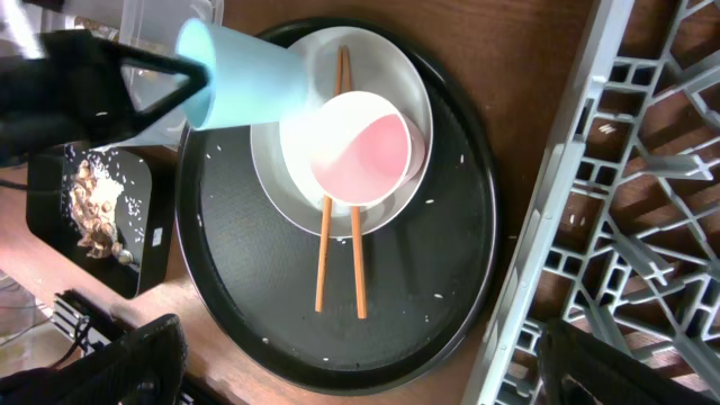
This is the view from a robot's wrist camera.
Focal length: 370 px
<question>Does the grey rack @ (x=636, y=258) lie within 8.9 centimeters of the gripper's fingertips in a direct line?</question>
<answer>nope</answer>
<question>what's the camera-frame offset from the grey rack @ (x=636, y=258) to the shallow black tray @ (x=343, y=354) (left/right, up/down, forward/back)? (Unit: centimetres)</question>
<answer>left 18.4, down 12.2, forward 15.1</answer>
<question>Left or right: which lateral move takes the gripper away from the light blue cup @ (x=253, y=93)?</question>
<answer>right</answer>
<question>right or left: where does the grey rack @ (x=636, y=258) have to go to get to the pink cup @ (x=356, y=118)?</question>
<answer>left</answer>
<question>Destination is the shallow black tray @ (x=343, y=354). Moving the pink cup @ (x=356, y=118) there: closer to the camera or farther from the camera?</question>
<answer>farther</answer>
